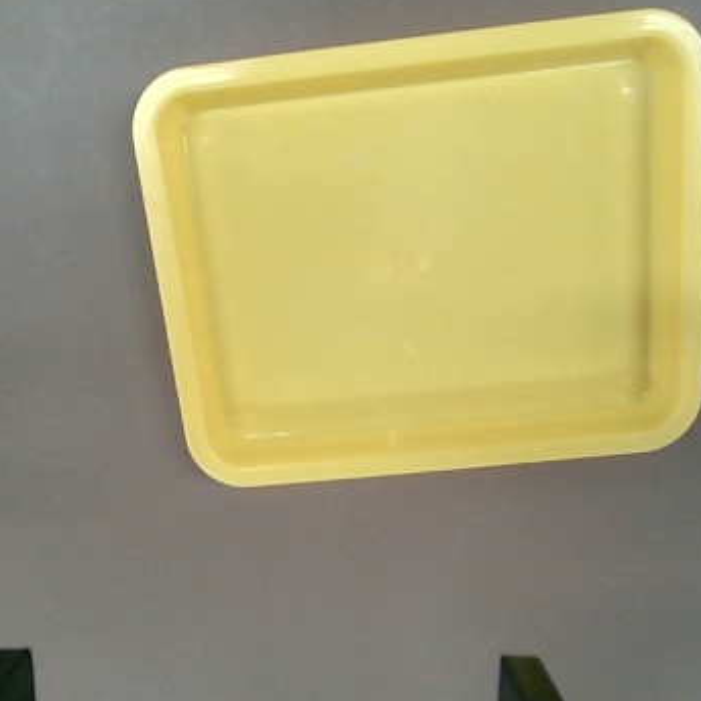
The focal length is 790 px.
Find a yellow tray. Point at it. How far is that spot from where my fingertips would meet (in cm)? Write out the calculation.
Where the fingertips would meet: at (275, 671), depth ~ 16.4 cm
Yellow tray: at (428, 243), depth ~ 50.3 cm
Ahead = object depth - fingertip depth = 50.3 - 16.4 = 33.9 cm
Right of the fingertips ~ 7.6 cm
Down from the fingertips ~ -14.9 cm
Straight-line distance = sqrt(ahead**2 + right**2 + down**2) = sqrt(33.9**2 + 7.6**2 + (-14.9)**2) = 37.8 cm
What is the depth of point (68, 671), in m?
0.616
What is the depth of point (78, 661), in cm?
61.2
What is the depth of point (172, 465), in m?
0.559
